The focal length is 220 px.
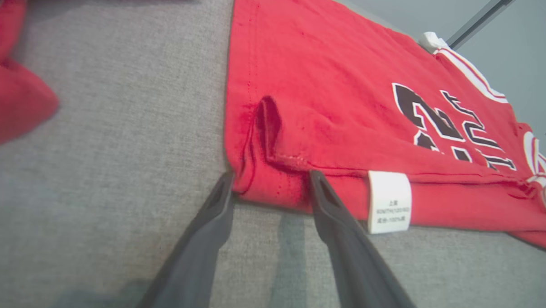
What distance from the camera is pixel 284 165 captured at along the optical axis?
102mm

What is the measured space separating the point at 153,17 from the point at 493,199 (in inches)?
10.33

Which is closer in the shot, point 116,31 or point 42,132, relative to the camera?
point 42,132

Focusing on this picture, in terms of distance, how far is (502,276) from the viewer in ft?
0.496

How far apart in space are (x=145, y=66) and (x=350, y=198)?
12.0 cm

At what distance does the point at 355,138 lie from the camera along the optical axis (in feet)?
0.393

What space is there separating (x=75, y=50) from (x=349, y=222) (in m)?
0.138

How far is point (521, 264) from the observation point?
16.8 cm

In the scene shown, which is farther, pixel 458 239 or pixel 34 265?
pixel 458 239

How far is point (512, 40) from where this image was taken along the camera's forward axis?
65.5cm

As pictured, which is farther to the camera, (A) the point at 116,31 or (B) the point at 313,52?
(B) the point at 313,52

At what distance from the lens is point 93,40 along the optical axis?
0.345 feet

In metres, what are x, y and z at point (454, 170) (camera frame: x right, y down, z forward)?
(0.121, 0.011, 0.142)

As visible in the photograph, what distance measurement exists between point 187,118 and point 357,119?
0.349 ft

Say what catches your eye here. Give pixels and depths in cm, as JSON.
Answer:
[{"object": "garment", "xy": [331, 79], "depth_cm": 16.2}]

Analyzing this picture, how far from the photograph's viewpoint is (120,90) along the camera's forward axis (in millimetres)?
99

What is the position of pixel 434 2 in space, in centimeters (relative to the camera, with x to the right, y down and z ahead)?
(43.5, -41.0, 57.9)

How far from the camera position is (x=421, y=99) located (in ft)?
0.673
